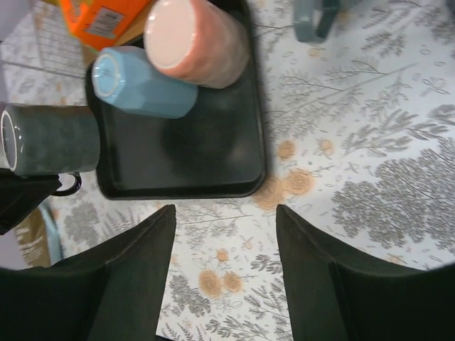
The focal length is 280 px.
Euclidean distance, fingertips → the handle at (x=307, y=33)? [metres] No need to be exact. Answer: 0.14
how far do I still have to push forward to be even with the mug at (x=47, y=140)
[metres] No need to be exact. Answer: 0.15
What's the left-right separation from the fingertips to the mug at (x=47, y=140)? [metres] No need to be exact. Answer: left by 0.20
